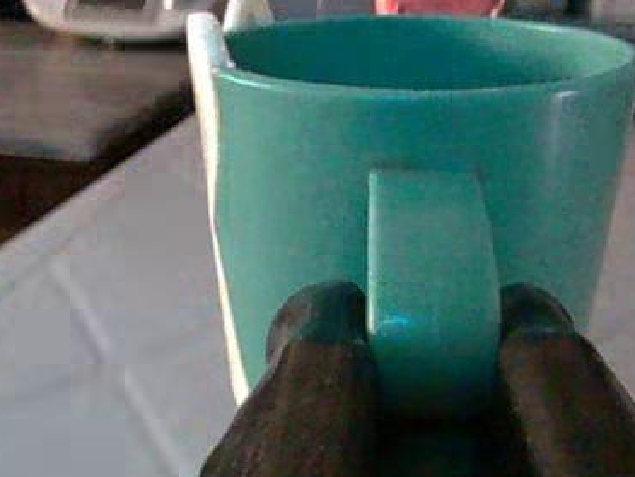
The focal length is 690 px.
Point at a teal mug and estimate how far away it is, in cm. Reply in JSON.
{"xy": [429, 161], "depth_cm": 9.8}
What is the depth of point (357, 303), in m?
0.088
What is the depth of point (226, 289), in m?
0.137
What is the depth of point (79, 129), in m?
0.541
